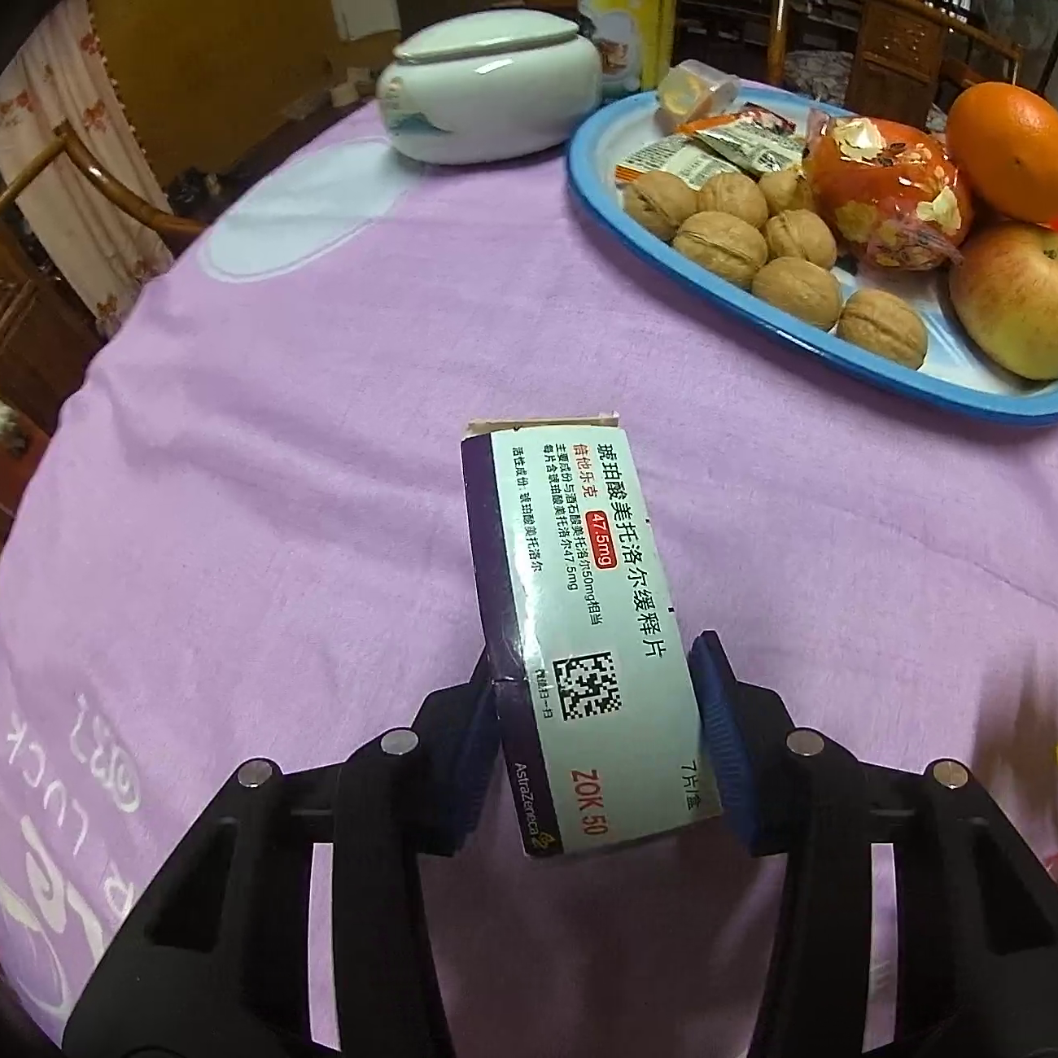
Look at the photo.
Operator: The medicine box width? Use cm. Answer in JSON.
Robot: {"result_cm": 4.1}
